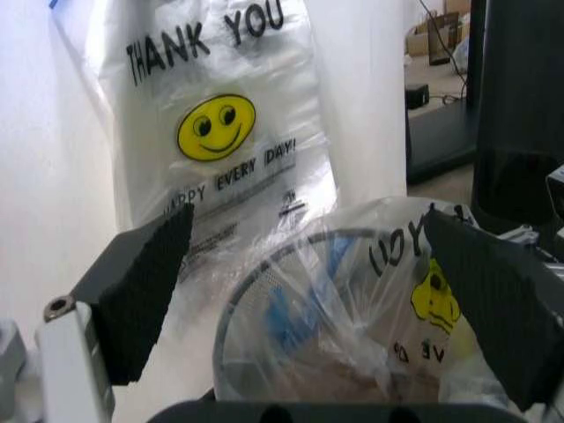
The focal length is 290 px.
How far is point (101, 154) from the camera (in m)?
0.347
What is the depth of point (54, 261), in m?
0.340
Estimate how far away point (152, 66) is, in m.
0.335
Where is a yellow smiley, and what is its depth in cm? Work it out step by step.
Pixel: (214, 129)
Edge pixels: (180, 146), (254, 109)
Size in the image = √((254 - 180)² + (146 - 109)²) = 83 px
Physical size ≈ 10.6 cm
Distance = focal length · physical size / size in the image = 290 · 10.6 / 83 = 37.0 cm
